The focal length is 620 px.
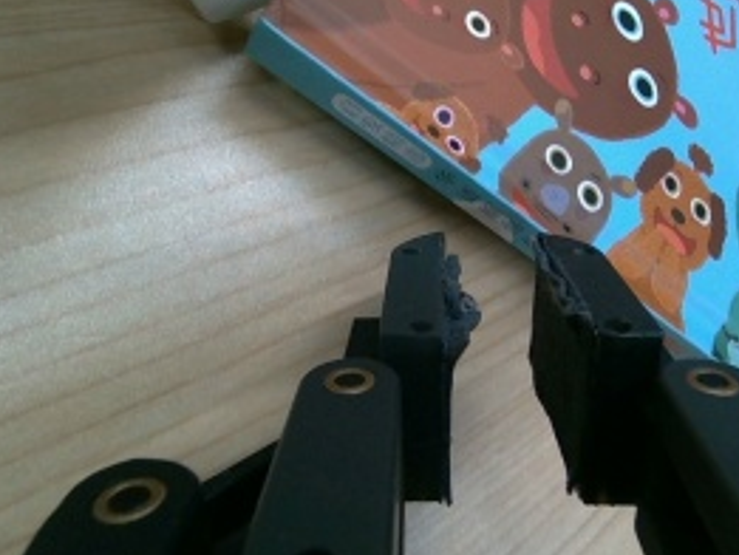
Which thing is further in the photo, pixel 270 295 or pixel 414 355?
pixel 270 295

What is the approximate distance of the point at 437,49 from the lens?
4.27 inches

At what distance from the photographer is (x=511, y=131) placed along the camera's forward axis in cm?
11.2

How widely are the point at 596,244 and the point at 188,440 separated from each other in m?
0.080

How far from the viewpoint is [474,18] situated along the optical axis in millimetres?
113

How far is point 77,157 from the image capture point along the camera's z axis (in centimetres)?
10.2

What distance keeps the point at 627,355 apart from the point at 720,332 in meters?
0.069

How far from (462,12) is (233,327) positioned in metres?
0.070

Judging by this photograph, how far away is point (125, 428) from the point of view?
0.318 ft

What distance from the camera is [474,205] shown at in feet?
0.367

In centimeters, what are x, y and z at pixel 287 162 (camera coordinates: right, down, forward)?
(-1.5, -2.1, 11.6)

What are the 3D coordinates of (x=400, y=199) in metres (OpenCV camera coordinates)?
(0.007, -0.016, 0.124)

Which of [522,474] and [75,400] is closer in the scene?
[75,400]

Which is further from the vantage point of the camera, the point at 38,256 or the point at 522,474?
the point at 522,474

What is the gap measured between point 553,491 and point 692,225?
64 mm

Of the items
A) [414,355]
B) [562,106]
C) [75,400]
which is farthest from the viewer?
[562,106]

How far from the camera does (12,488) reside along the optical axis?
90mm

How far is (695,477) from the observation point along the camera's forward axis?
0.060 metres

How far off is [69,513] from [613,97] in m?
0.119

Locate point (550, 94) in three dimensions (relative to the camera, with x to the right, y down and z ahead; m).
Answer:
(0.036, -0.036, 0.118)

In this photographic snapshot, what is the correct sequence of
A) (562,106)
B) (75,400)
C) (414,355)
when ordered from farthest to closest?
(562,106) > (75,400) > (414,355)

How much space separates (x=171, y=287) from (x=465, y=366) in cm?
5.7

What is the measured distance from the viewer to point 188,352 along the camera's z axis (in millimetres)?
103
